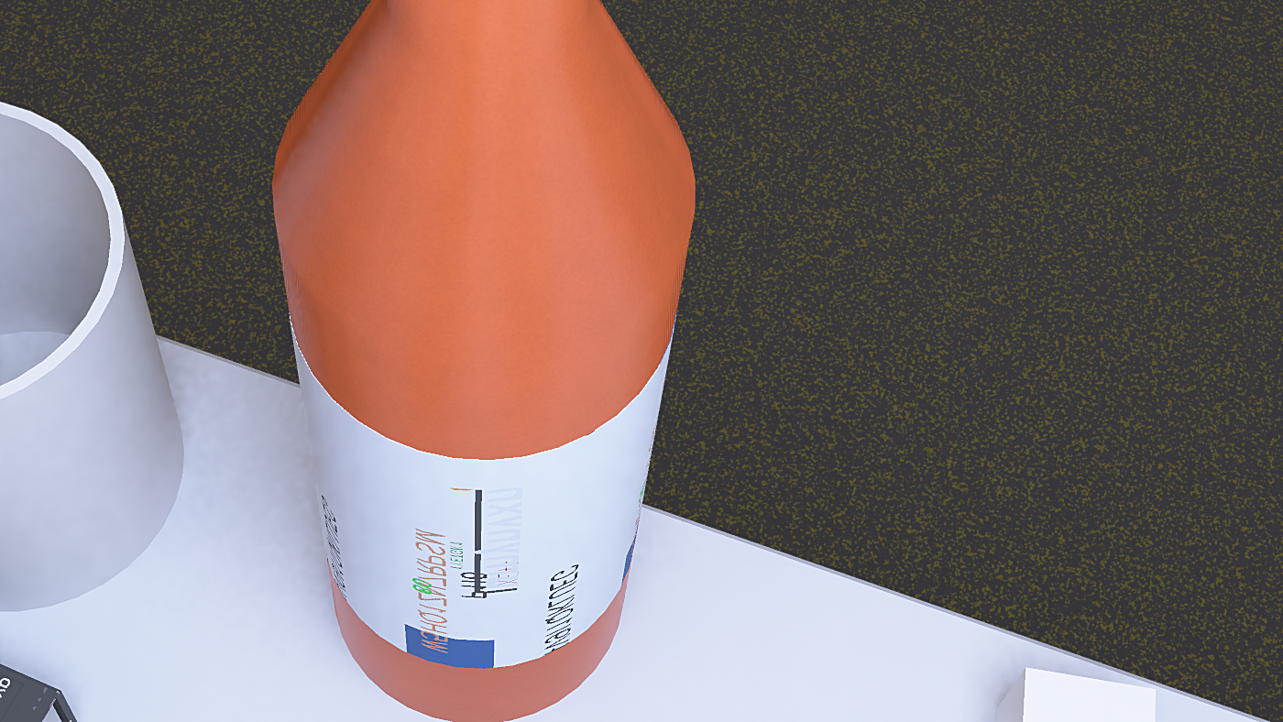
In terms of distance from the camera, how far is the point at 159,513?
51.2 centimetres

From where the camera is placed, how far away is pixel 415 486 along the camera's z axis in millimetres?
382

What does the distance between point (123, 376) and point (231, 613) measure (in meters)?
0.08

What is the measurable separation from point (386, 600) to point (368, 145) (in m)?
0.15

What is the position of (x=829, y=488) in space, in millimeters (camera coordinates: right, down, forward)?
(133, 91, 1396)

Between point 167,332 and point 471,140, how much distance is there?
115.1 centimetres

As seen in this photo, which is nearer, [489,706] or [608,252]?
[608,252]

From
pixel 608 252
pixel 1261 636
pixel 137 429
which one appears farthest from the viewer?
pixel 1261 636

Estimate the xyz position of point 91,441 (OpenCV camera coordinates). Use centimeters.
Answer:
(-12.7, 1.8, 45.3)

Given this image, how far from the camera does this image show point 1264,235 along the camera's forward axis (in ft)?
5.03

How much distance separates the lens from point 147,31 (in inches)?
60.86

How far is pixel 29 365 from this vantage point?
53.4cm

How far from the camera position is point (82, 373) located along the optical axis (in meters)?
0.43

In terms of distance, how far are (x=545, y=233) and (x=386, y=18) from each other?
0.141 feet

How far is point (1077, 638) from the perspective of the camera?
53.32 inches

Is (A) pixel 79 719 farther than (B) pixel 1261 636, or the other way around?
(B) pixel 1261 636

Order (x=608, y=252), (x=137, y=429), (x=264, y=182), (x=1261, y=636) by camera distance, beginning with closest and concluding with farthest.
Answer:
(x=608, y=252), (x=137, y=429), (x=1261, y=636), (x=264, y=182)

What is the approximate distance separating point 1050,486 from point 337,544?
1.03 metres

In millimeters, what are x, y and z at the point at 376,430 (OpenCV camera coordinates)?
(-50, 13, 368)

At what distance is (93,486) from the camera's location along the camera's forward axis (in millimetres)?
468

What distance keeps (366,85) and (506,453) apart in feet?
0.27

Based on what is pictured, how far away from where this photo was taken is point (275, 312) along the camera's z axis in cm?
143.1

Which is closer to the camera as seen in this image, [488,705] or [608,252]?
[608,252]
